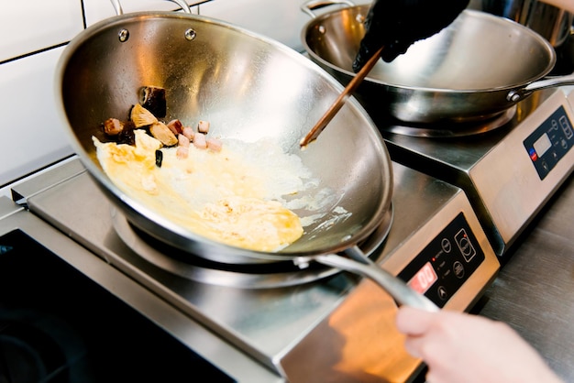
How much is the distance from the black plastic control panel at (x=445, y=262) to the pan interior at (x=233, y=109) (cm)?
About 29 cm.
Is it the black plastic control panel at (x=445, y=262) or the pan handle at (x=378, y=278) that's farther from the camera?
The more distant is the black plastic control panel.
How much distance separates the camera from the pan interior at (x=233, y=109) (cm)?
Its depth is about 96 cm.
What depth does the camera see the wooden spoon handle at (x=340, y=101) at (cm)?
I'd say 87 cm.
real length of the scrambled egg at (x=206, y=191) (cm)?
About 22 cm, I think.
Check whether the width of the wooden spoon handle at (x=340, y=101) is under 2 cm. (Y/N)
Y.
